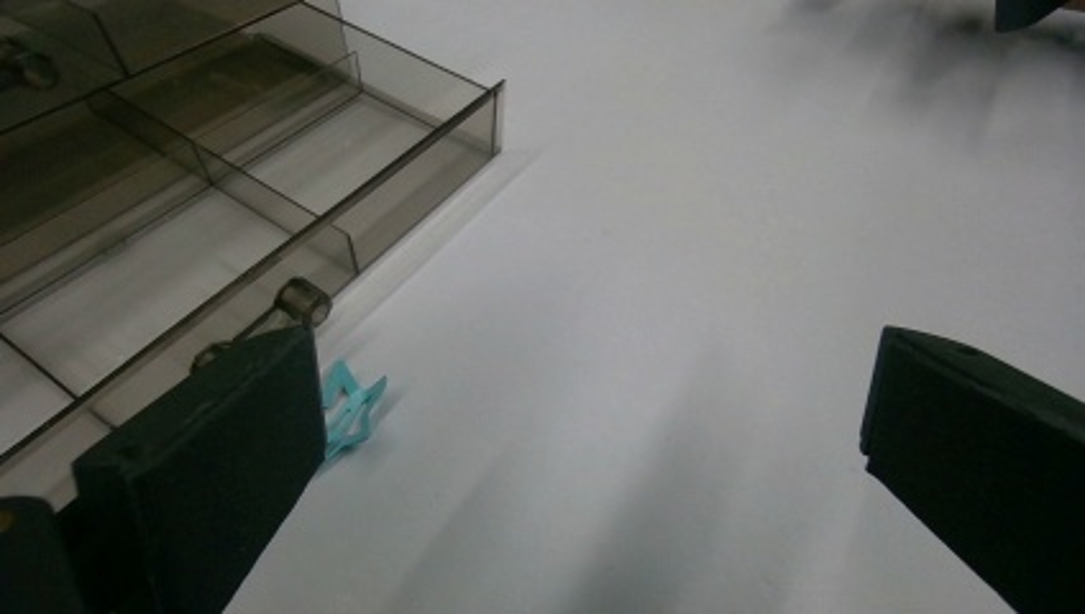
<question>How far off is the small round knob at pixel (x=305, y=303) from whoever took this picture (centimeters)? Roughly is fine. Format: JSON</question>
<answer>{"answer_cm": 14}</answer>
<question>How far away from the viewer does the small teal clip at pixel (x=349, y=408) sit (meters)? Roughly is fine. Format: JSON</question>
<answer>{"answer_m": 0.15}</answer>
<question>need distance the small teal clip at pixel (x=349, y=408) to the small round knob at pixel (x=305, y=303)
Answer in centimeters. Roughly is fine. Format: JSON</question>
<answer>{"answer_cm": 3}</answer>
